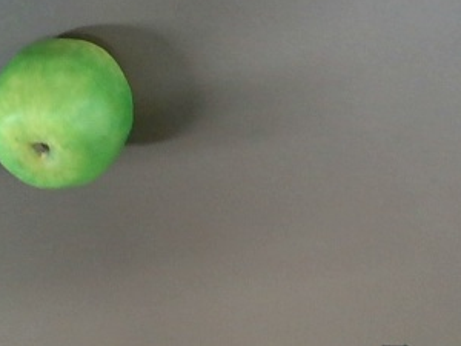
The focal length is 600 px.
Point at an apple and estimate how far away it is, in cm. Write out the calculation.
Pixel: (60, 102)
Opposite edges: (5, 168), (112, 60)
Size in pixels = √((112 − 5)² + (168 − 60)²) = 152 px
True size ≈ 8.1 cm
Distance from the camera = focal length × true size ÷ size in pixels = 600 × 8.1 ÷ 152 = 32.0 cm
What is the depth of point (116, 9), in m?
0.343
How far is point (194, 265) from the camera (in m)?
0.423
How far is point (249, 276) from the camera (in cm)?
42.6
